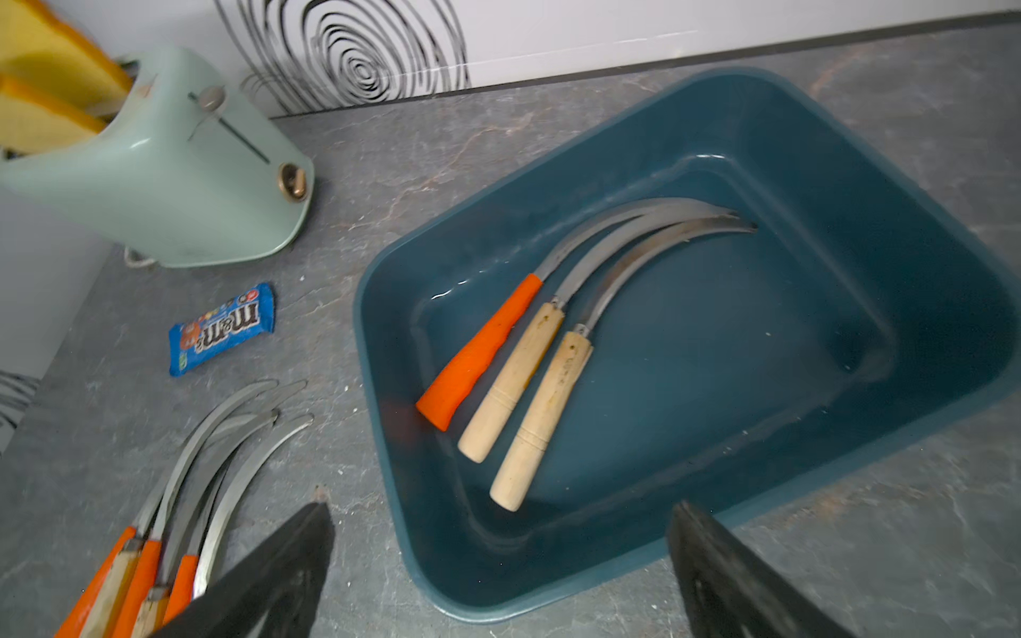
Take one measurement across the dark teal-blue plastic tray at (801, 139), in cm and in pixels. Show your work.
Actual span ≈ 25.0 cm
Edge pixels: (575, 137), (757, 516)
Apparent span = √((757 − 575)² + (516 − 137)²) = 420 px
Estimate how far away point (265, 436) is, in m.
0.35
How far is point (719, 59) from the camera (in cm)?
36.4
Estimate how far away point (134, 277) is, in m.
0.49
